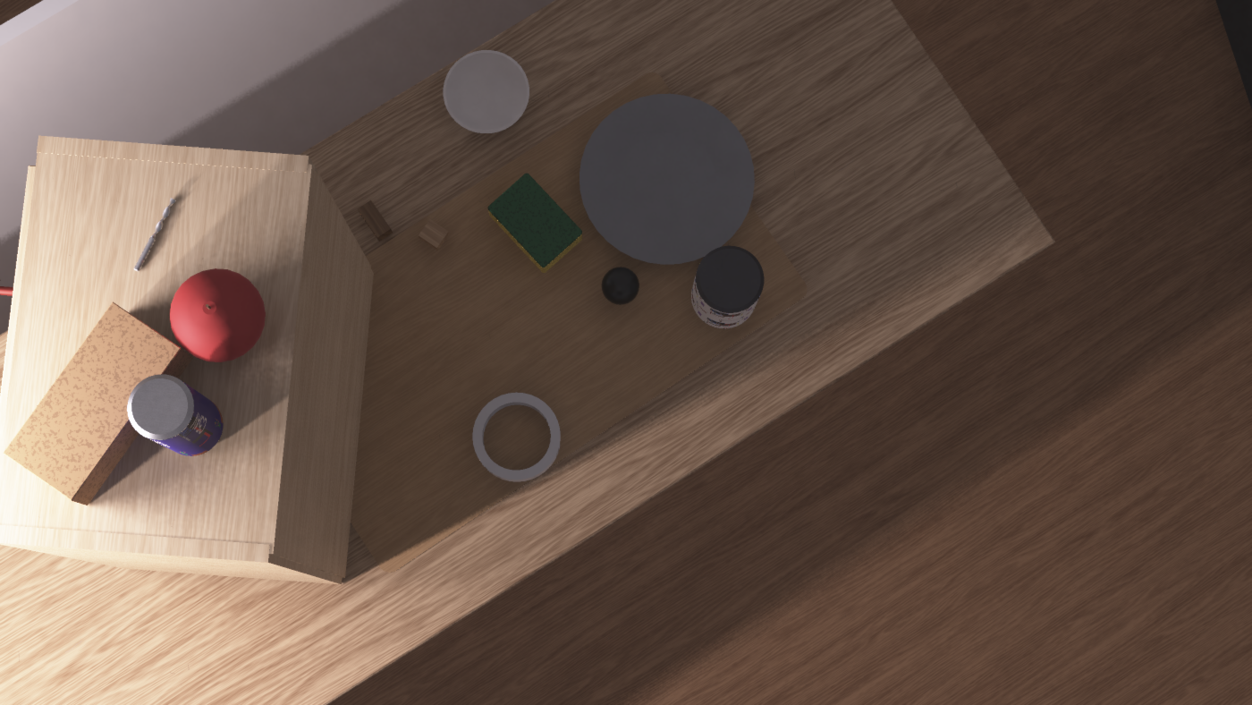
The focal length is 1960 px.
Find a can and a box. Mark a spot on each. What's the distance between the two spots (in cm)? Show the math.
Can: at (174, 415), depth ≈ 156.6 cm
Box: at (93, 405), depth ≈ 164.7 cm
Gap across the image ≈ 8.7 cm
Depth gap = 164.7 − 156.6 = 8.1 cm
Total distance = √(gap across the image² + depth gap²) = √(8.7² + 8.1²) = 11.9 cm
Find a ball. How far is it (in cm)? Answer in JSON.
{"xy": [620, 285], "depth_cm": 218.5}
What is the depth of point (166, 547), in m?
1.682
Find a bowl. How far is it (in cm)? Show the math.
Pixel: (486, 91)
Edge pixels: (444, 91), (528, 91)
Span in the image = 528 − 444 = 84 px
Real span ≈ 9.7 cm
Distance from the camera = focal length × real span / span in the image = 1960 × 9.7 / 84 = 226.3 cm
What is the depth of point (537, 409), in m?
2.186
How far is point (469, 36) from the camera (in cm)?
296.1
